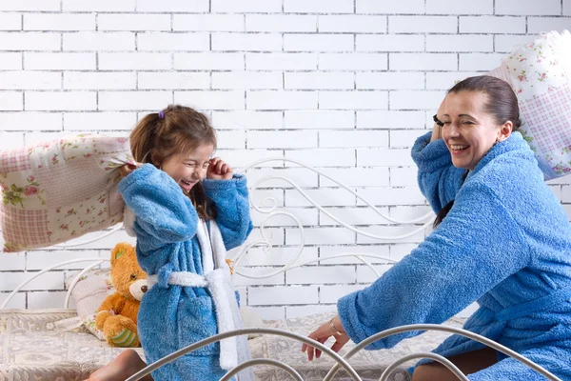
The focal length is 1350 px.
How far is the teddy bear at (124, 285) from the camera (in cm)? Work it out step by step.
Edge pixels: (130, 243), (115, 347)
Real span ≈ 33.5 cm
Apparent span = √((130 - 115)² + (347 - 243)²) = 105 px
Distance = focal length · real span / apparent span = 1350 · 33.5 / 105 = 430.7 cm
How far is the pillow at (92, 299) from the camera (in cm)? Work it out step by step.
Edge pixels: (108, 268), (94, 335)
Real span ≈ 23.0 cm
Apparent span = √((108 - 94)² + (335 - 268)²) = 68 px
Distance = focal length · real span / apparent span = 1350 · 23.0 / 68 = 456.6 cm
